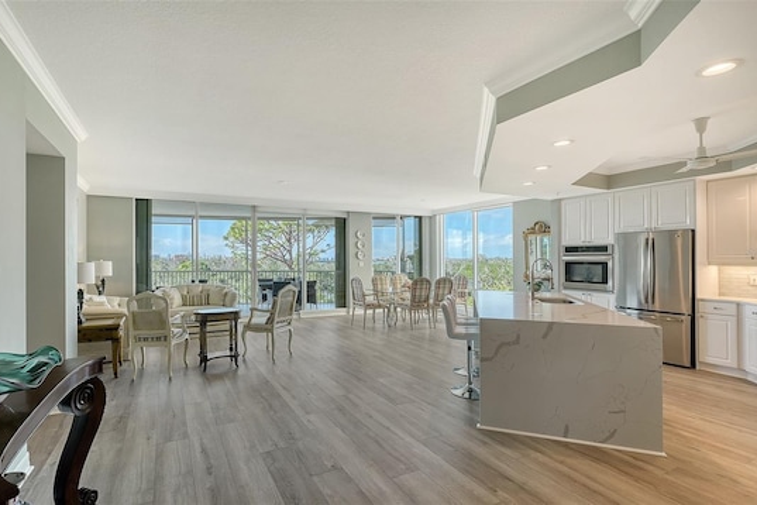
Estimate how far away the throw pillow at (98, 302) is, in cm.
507.0
